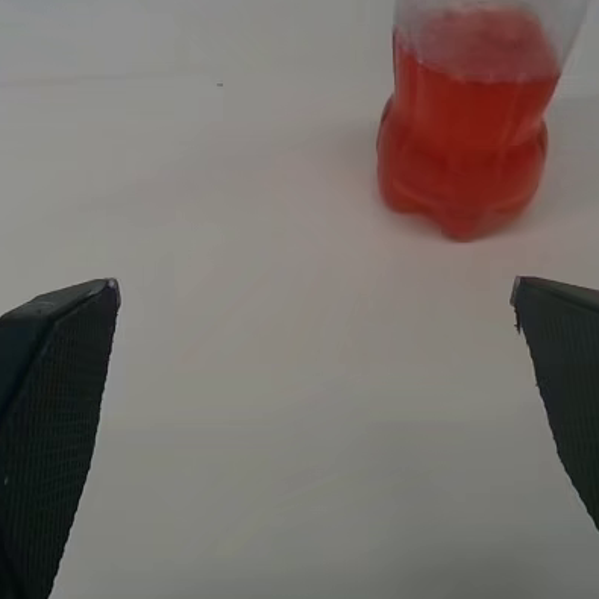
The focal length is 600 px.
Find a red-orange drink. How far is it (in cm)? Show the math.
Position in the image: (461, 129)
Edges: (386, 109), (546, 132)
Size in pixels = √((546 − 386)² + (132 − 109)²) = 162 px
Actual size ≈ 5.7 cm
Depth = focal length × actual size / size in pixels = 600 × 5.7 / 162 = 21.1 cm
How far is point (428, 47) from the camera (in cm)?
18.8
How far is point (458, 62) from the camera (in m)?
0.18
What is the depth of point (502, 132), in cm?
19.7
